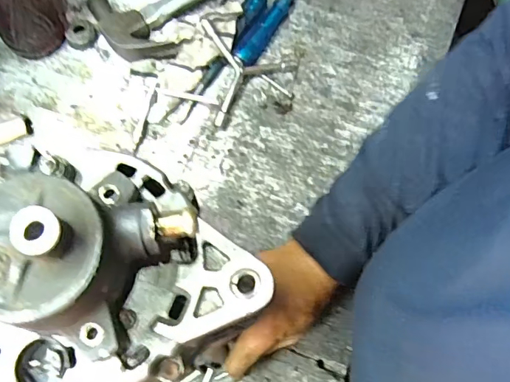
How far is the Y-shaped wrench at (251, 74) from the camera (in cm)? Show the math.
Opposite edges: (215, 28), (215, 126)
Physical size parallel to the image plane ≈ 11.4 cm
Size in the image = 126 − 28 = 98 px
Focal length ≈ 480 px
Distance from the camera = focal length × physical size / size in the image = 480 × 11.4 / 98 = 55.8 cm
